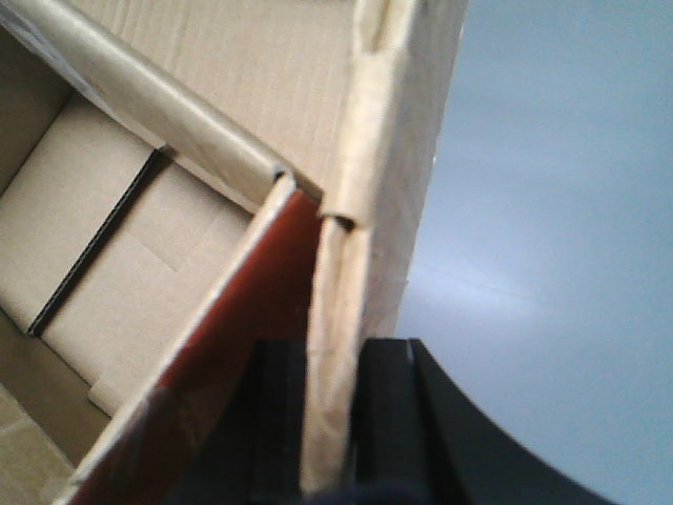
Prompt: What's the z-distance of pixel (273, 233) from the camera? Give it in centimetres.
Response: ~11.9 cm

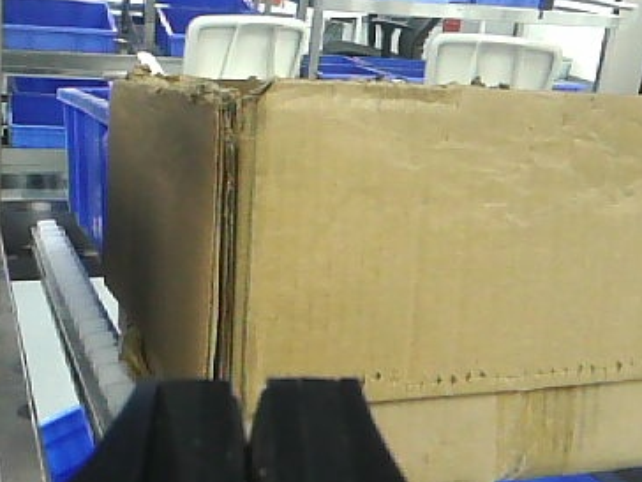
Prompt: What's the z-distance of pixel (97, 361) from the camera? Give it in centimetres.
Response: ~55.2 cm

